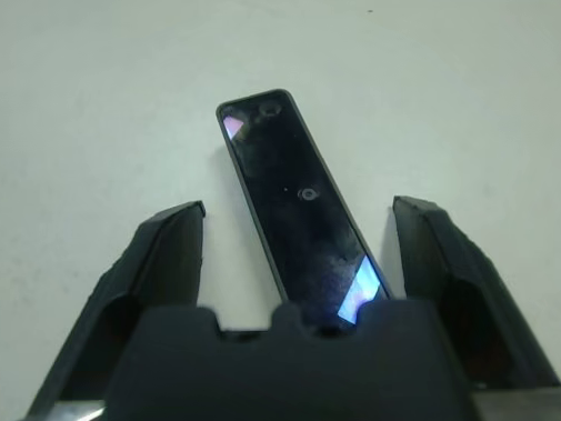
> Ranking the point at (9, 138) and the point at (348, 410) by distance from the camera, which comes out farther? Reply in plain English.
The more distant is the point at (9, 138).
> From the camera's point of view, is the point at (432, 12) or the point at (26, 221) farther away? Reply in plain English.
The point at (432, 12) sits farther back.
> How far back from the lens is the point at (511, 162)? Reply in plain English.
I'd say 13.7 centimeters.
